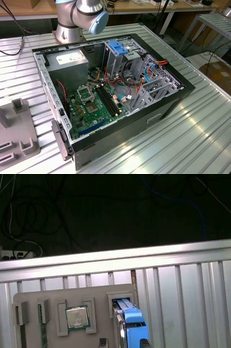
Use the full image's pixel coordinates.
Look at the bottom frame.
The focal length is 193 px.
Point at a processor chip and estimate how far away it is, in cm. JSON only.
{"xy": [77, 317], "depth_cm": 31.4}
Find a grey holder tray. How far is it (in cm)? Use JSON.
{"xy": [99, 293], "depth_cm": 32.9}
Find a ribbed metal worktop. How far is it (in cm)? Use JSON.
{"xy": [200, 299], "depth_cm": 34.3}
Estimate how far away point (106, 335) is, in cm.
32.6
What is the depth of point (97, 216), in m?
1.156
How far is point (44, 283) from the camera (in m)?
0.333
